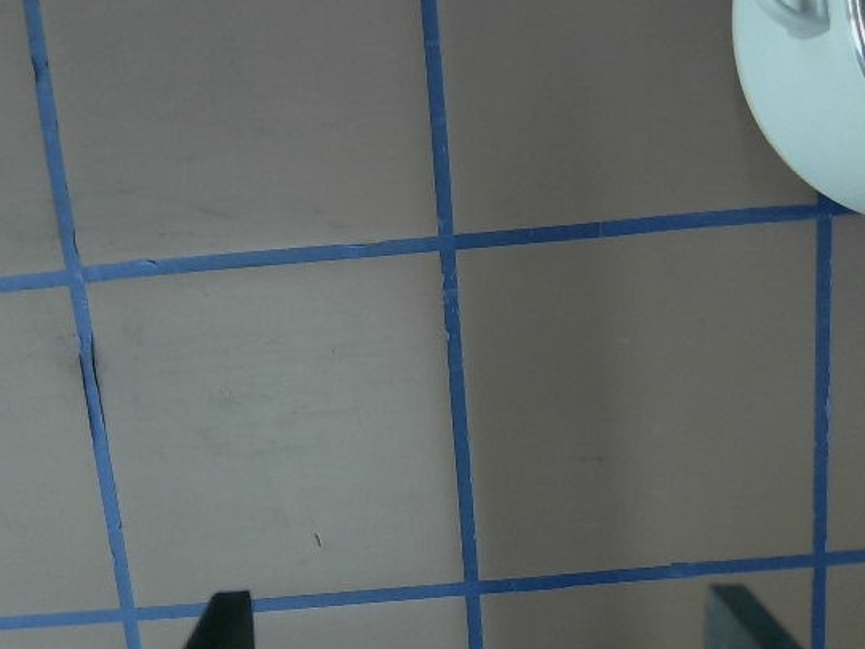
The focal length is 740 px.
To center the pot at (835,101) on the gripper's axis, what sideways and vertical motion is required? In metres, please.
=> 0.191 right, 0.151 up
